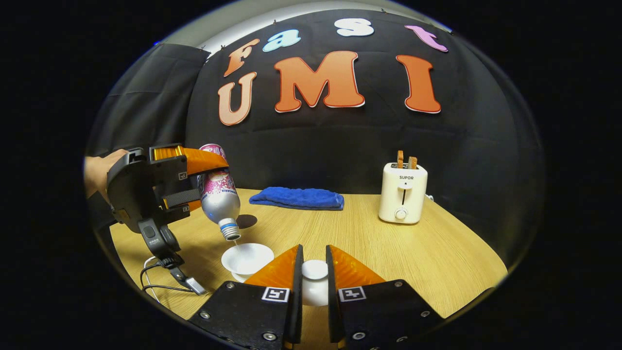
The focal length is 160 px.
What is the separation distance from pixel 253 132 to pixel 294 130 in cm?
20.9

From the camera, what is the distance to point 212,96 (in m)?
0.677

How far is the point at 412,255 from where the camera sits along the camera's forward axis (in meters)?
0.221

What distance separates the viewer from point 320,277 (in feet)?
0.325

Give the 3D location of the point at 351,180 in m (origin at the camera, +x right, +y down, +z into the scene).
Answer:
(0.159, 0.008, 0.613)

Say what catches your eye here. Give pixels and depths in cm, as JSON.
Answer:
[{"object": "cream toaster", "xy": [403, 193], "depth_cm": 33.2}, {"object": "coaster", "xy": [248, 221], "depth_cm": 43.0}, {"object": "white teacup lid", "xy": [315, 269], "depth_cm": 11.0}, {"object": "wooden table", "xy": [388, 253], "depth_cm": 25.2}, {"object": "blue folded cloth", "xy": [299, 198], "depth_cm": 55.8}]

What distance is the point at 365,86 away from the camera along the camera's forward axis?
17.84 inches

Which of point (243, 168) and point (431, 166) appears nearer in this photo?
point (431, 166)

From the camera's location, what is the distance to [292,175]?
2.238 feet

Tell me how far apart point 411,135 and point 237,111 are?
0.791 meters

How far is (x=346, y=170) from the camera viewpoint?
0.604 m

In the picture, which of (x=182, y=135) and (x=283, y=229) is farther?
(x=182, y=135)

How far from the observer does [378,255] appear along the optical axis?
0.820 feet

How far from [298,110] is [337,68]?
0.259 metres

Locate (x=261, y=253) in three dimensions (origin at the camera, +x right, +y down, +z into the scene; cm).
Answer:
(-8.0, 13.5, 21.1)

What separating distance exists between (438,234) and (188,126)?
1.424m

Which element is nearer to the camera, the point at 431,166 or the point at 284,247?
the point at 284,247

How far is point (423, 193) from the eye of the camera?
12.29 inches
